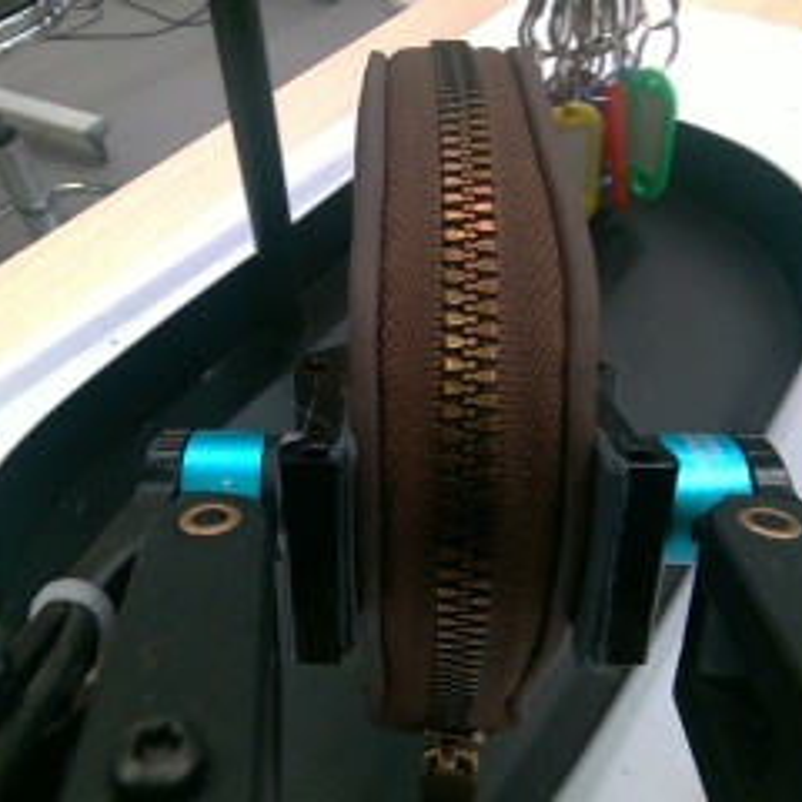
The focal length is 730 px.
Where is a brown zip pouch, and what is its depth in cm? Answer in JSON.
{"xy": [476, 312], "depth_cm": 8.2}
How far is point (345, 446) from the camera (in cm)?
8.4
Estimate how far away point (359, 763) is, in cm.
16.2
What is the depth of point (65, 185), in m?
1.440
